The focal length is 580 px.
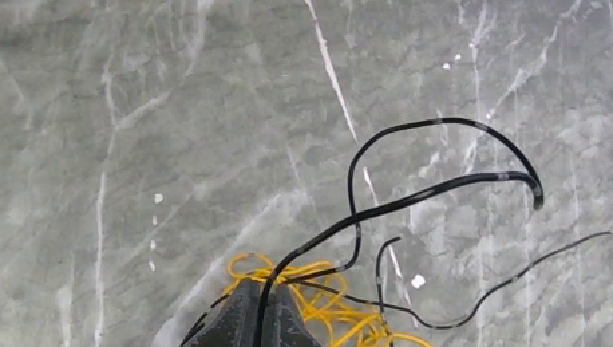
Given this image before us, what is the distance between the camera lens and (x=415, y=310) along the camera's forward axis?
0.27 m

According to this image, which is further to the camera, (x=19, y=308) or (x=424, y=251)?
(x=424, y=251)

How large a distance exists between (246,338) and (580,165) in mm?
291

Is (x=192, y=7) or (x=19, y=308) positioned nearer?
(x=19, y=308)

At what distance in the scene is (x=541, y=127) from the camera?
0.33 meters

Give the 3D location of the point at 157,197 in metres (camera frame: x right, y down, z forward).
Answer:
(-0.064, 0.011, 0.247)

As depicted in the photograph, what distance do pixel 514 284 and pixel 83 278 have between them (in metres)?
0.21

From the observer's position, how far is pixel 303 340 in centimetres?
10.0

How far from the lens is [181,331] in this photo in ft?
0.76

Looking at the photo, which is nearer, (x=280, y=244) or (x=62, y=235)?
(x=62, y=235)

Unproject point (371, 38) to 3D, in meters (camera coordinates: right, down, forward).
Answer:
(0.034, -0.070, 0.313)

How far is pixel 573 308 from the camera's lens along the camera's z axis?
303mm

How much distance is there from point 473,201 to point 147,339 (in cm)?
17.6

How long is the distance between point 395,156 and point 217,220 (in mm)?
98

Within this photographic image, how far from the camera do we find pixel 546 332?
0.961ft

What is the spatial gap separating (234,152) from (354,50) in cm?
8.8

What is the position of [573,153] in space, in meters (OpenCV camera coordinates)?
(0.153, -0.011, 0.337)

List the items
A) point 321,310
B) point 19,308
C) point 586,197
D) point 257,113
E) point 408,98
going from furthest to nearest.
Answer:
point 586,197 → point 408,98 → point 257,113 → point 321,310 → point 19,308

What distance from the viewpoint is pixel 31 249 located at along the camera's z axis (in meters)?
0.22

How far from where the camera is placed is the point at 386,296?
0.882ft

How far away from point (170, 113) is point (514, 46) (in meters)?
0.21

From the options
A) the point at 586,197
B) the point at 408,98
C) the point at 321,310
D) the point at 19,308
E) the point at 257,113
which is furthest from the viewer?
the point at 586,197

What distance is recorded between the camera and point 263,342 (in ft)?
0.33
